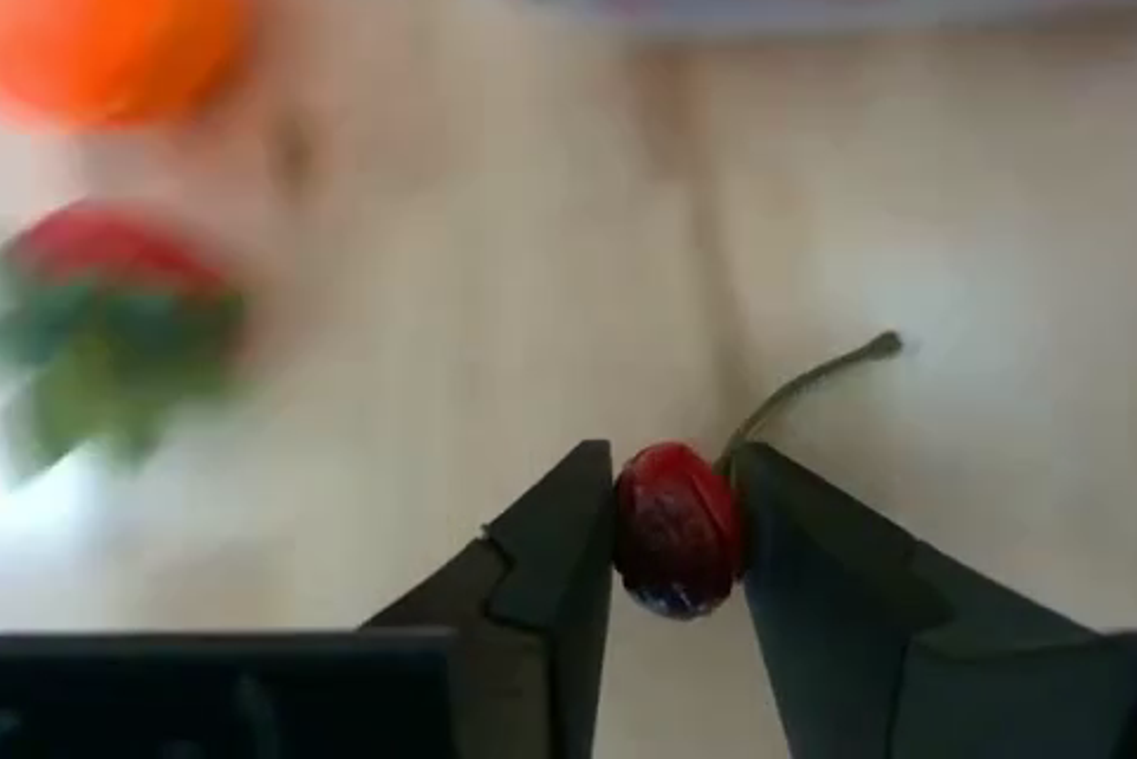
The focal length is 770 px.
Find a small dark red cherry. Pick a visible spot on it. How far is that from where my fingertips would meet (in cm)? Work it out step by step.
Where the fingertips would meet: pixel (675, 475), depth ~ 11.0 cm
Small dark red cherry: pixel (674, 533), depth ~ 9.3 cm
Ahead = object depth - fingertip depth = 9.3 - 11.0 = -1.7 cm
Right of the fingertips ~ -0.2 cm
Down from the fingertips ~ 0.4 cm
Straight-line distance = sqrt(ahead**2 + right**2 + down**2) = sqrt((-1.7)**2 + (-0.2)**2 + 0.4**2) = 1.8 cm
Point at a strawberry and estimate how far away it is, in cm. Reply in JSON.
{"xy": [98, 315], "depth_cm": 11.1}
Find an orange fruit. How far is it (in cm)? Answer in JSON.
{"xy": [60, 8], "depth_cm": 10.9}
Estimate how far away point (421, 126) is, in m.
0.13
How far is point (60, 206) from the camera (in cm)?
14.9
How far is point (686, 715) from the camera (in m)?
0.11
